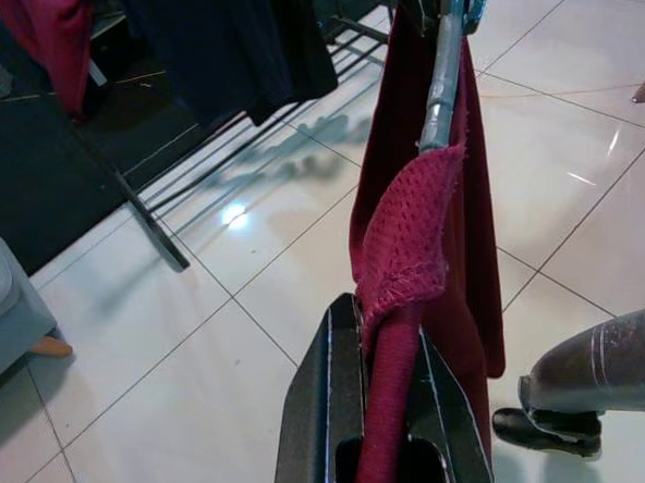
Input: Depth estimate for the spot at (414,171), please.
Output: 7.8 cm
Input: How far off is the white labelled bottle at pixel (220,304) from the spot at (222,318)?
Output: I can't tell, because I don't see any white labelled bottle.
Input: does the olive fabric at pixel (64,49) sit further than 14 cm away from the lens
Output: I'd need a view that shows the olive fabric, and this one doesn't.
